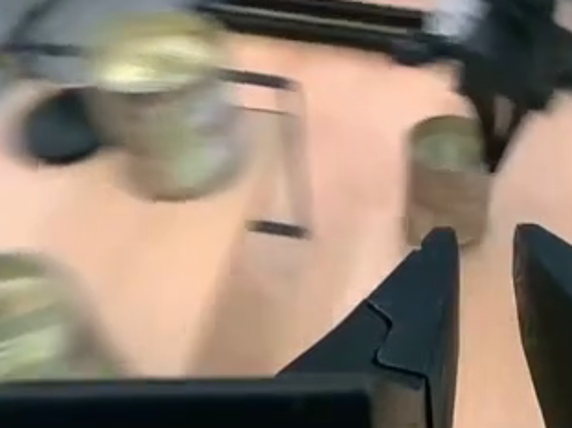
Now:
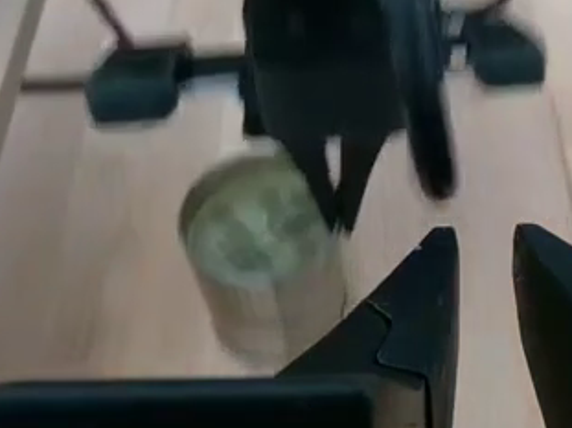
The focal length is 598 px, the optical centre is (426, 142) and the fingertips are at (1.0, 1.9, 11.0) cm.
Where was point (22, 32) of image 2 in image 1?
[256, 190]
